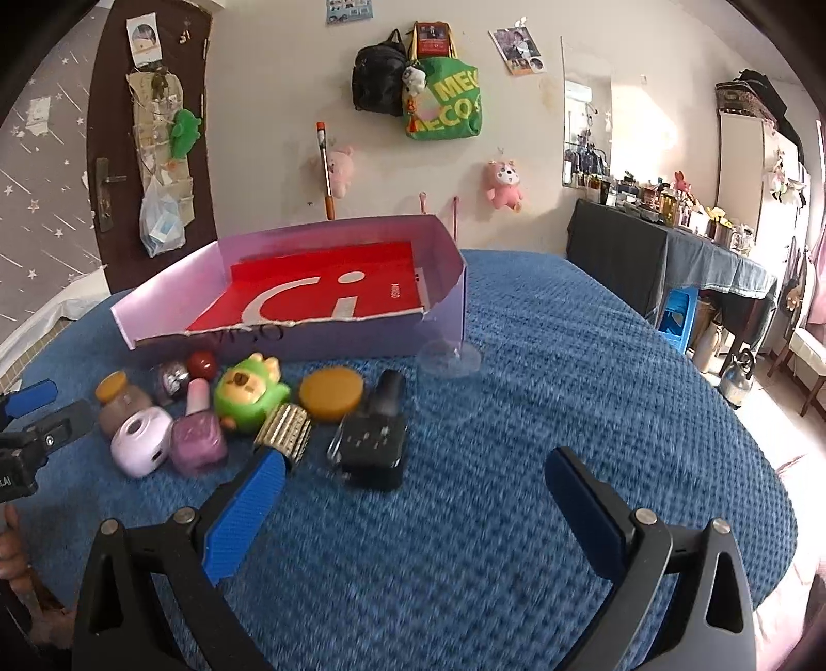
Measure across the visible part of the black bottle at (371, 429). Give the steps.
Real span ≈ 3.3 cm
Edge pixels: (340, 427), (406, 432)
Span in pixels = sqrt((406 - 340)^2 + (432 - 427)^2) = 66 px
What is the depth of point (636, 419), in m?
0.163
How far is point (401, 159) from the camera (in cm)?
120.7
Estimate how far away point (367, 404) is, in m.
0.178
